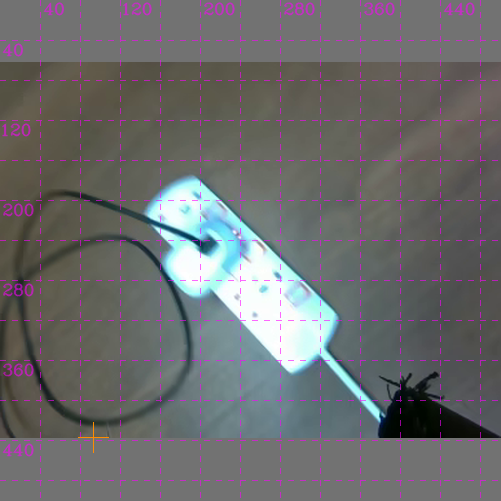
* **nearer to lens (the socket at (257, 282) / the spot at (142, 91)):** socket at (257, 282)
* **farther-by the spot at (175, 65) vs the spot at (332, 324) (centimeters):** 8.5
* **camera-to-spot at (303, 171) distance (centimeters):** 42.1
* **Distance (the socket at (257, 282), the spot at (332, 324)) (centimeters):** 7.3
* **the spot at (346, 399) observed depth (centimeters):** 38.5
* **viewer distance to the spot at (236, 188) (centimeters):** 42.8
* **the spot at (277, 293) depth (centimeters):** 38.1
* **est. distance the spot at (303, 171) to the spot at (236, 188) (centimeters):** 6.7
